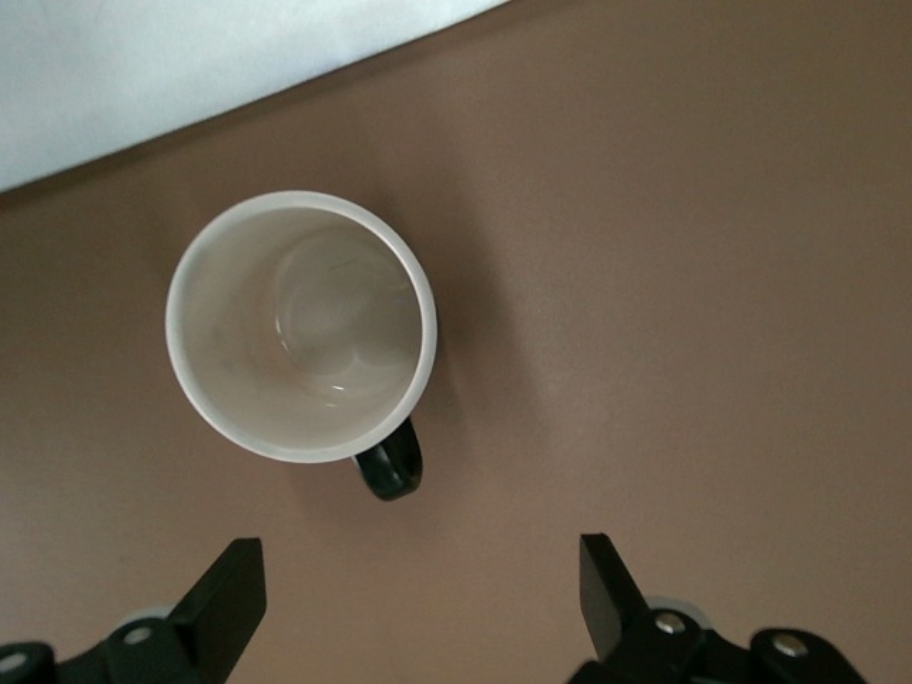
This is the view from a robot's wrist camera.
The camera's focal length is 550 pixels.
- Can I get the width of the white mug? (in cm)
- Roughly 9.6 centimeters.
